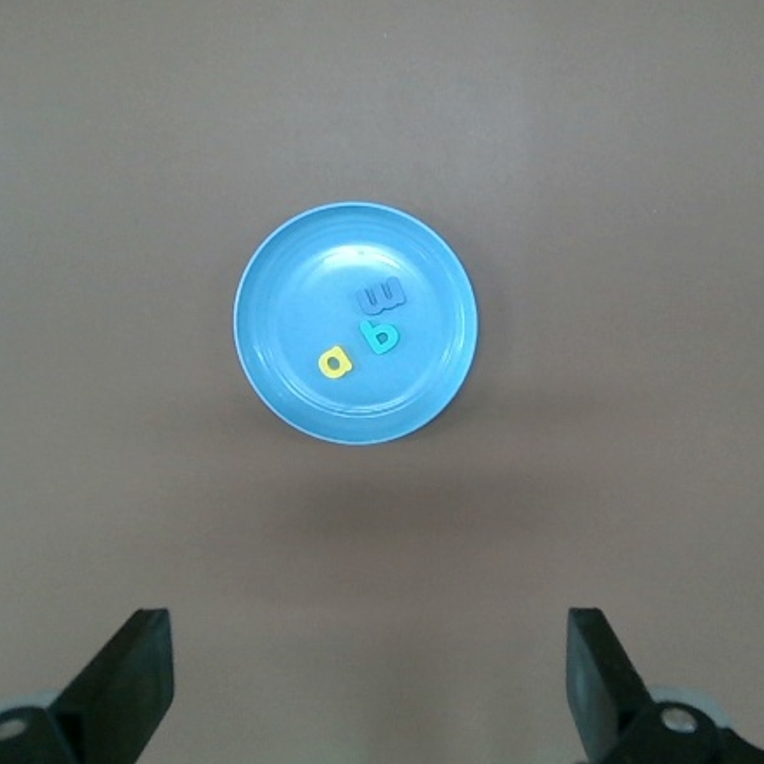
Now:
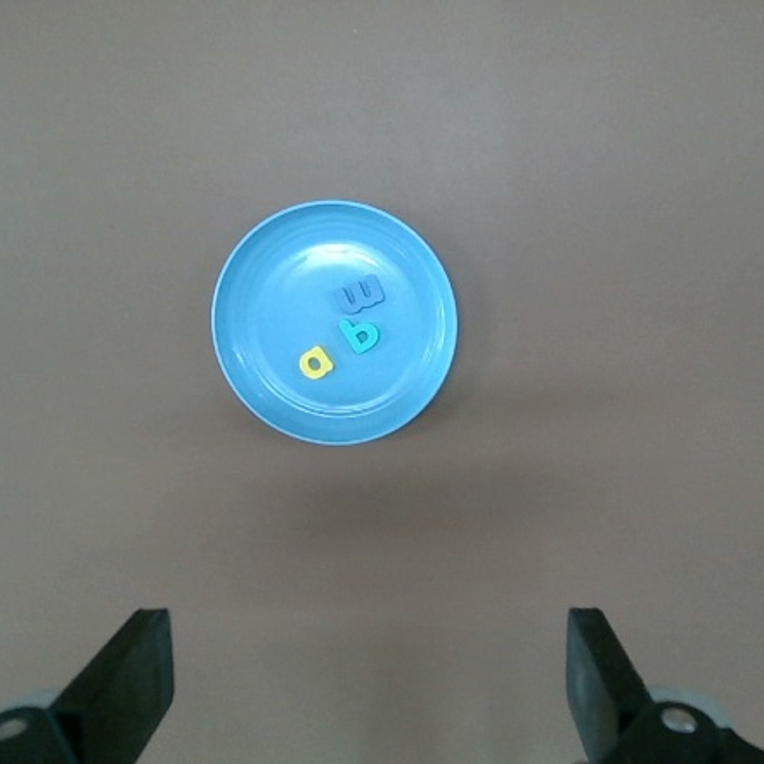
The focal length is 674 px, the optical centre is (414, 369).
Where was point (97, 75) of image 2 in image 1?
[128, 71]
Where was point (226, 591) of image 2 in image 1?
[237, 587]
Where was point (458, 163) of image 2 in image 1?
[482, 169]
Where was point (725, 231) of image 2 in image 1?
[743, 243]
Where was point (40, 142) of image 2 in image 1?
[68, 136]
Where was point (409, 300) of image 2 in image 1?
[430, 303]
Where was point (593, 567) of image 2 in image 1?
[602, 572]
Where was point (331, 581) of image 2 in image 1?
[343, 579]
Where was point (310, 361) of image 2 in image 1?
[330, 360]
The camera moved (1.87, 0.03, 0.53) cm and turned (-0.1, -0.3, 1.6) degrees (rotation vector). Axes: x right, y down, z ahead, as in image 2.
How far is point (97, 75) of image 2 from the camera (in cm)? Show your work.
Same point in image 1: (128, 71)
Lens distortion: small
Without the rotation = (128, 71) rotated by (0.1, 0.3, -1.6) degrees = (124, 78)
Shift in x = 124 - 97 = 27 px
Pixels from centre = 124 - 414 = -290 px
Depth = (focal length * move right - pixels from centre * move ahead) / shift = (674 * 1.87 - (-290) * 0.53) / 27 = (1260.38 - (-153.7)) / 27 = 1414.08 / 27 = 52.4 cm
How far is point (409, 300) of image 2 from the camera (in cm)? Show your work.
Same point in image 1: (430, 303)
Lens distortion: small
Without the rotation = (430, 303) rotated by (0.1, 0.3, -1.6) degrees = (432, 301)
Shift in x = 432 - 409 = 23 px
Pixels from centre = 432 - 414 = 18 px
Depth = (focal length * move right - pixels from centre * move ahead) / shift = (674 * 1.87 - 18 * 0.53) / 23 = (1260.38 - 9.54) / 23 = 1250.84 / 23 = 54.4 cm
